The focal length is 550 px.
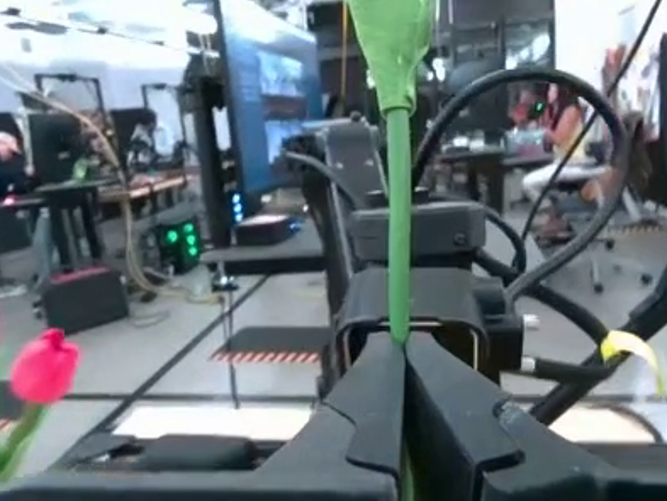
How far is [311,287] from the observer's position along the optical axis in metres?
4.295

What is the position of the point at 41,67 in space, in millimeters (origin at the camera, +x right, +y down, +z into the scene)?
(-2795, -1755, 5411)

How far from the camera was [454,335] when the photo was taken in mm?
187

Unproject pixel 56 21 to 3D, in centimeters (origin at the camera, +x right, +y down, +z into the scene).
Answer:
(-253.9, -210.4, 519.7)

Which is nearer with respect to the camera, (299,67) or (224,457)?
(224,457)

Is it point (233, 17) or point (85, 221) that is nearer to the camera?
point (233, 17)

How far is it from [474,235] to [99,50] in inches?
242.60

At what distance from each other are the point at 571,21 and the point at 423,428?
609.2cm

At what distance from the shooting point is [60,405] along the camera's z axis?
287.0cm

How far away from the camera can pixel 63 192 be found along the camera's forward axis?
411.2 centimetres

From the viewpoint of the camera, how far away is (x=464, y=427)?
0.068m

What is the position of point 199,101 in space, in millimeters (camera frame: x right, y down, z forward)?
(-304, -340, 1278)

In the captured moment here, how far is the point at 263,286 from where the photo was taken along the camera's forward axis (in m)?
4.475

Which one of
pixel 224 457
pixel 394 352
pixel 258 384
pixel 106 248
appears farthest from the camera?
pixel 106 248

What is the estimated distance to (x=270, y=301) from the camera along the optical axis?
4.112 m

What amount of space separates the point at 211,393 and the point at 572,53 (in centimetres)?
470.8

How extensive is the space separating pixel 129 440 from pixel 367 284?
0.638 m

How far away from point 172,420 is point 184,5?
213.17 inches

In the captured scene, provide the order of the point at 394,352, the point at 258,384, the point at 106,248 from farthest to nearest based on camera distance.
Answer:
the point at 106,248, the point at 258,384, the point at 394,352

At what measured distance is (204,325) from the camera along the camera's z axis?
3.769 m

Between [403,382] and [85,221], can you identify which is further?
[85,221]

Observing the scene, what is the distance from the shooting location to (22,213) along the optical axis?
4372 mm

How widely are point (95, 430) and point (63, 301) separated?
1498mm
